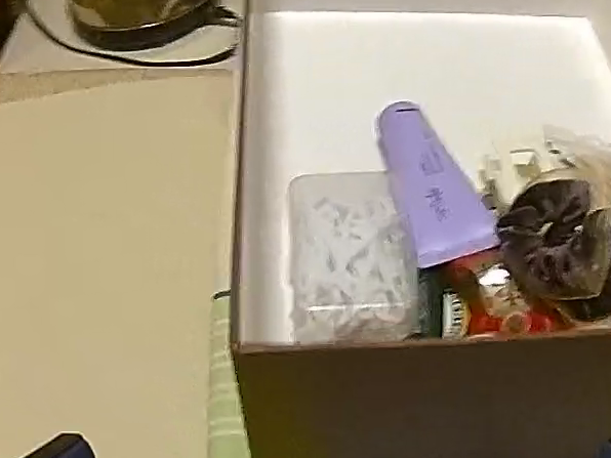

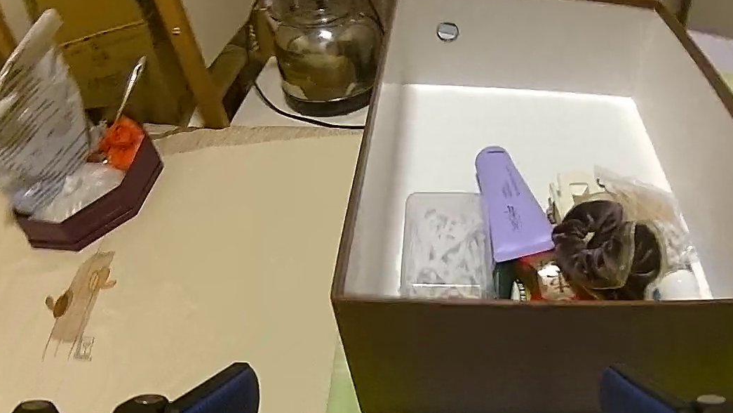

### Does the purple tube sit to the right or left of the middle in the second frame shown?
right

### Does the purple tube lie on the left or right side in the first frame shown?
right

